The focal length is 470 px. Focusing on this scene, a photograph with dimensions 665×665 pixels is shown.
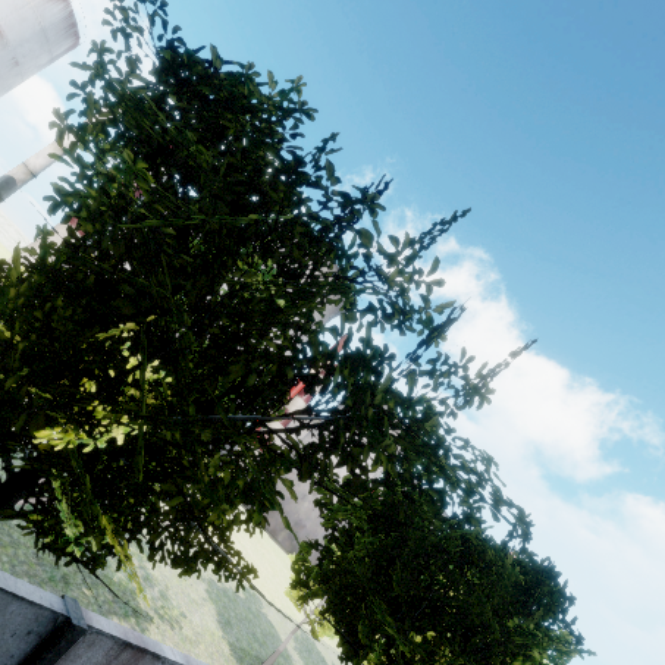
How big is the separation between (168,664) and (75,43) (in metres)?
96.1

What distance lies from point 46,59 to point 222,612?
85722 millimetres

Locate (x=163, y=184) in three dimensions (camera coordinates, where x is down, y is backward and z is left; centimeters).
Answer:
(-185, -572, 214)

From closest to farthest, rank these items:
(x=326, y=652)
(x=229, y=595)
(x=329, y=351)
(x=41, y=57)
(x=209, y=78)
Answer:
(x=329, y=351) < (x=209, y=78) < (x=229, y=595) < (x=326, y=652) < (x=41, y=57)

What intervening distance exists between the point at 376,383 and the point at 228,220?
2.56 metres

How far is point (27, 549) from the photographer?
10.9m

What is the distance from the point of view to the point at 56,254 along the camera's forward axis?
5.43 meters

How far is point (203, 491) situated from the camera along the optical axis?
545 centimetres

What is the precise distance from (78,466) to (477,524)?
12.9 metres

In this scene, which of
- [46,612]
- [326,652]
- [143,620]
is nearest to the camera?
[46,612]

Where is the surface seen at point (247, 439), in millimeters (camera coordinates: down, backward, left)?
(1169, -4992, 950)

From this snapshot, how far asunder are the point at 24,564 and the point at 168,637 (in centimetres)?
595

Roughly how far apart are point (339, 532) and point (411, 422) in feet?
37.2

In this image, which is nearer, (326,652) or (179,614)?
(179,614)

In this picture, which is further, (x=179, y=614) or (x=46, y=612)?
(x=179, y=614)

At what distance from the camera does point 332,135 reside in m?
6.01

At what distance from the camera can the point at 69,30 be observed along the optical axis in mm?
70160

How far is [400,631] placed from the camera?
39.6 feet

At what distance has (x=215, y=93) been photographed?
4357 mm

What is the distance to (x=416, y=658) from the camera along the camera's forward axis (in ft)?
45.3

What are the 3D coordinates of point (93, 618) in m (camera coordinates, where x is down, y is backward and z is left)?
(1.92, -2.93, 1.61)

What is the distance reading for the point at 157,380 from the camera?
5.88 metres

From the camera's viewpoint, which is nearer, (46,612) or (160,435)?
(46,612)
